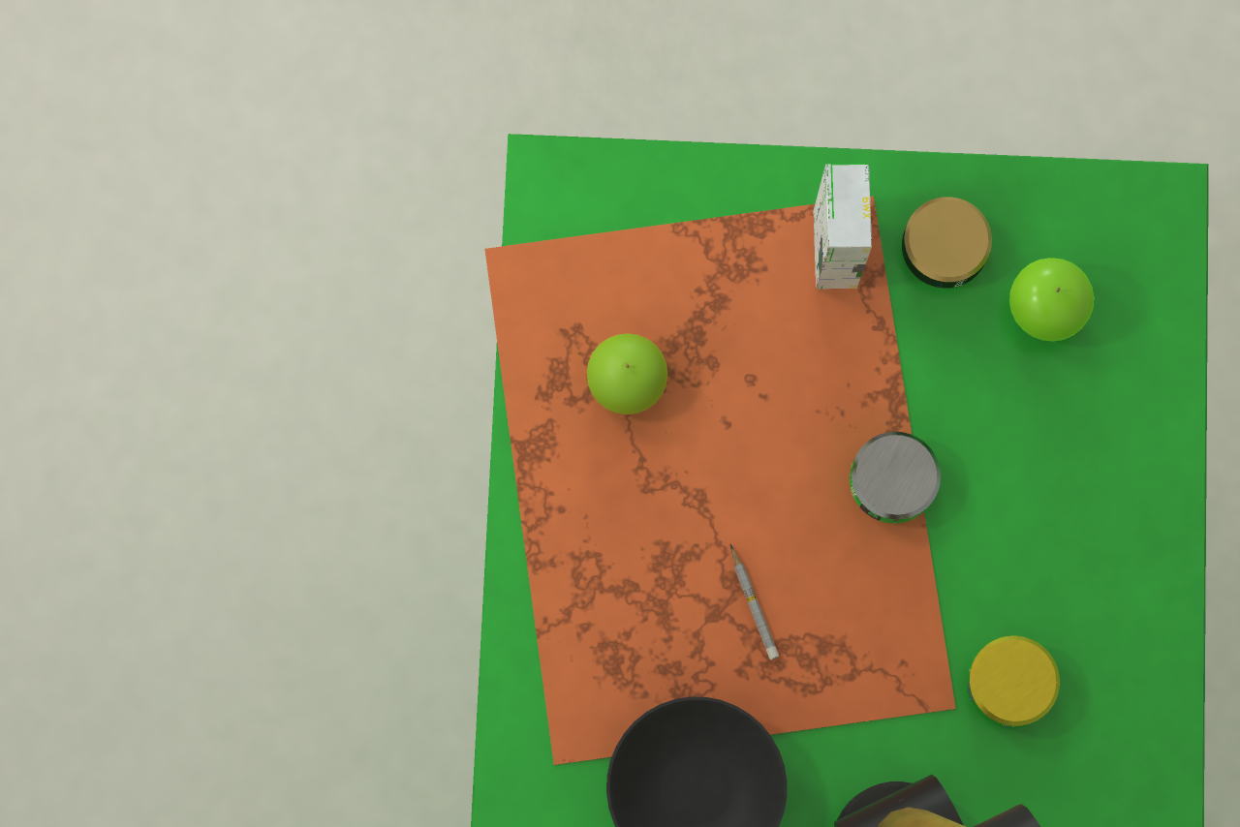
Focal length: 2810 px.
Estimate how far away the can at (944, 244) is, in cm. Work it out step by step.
Actual size ~ 9.0 cm
Edges: (926, 283), (966, 202)
Size in pixels = sqrt((966 - 926)**2 + (283 - 202)**2) = 90 px
Depth = focal length * actual size / size in pixels = 2810 * 9.0 / 90 = 281.0 cm
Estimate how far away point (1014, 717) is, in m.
2.634
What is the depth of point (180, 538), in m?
3.500
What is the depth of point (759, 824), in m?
2.625
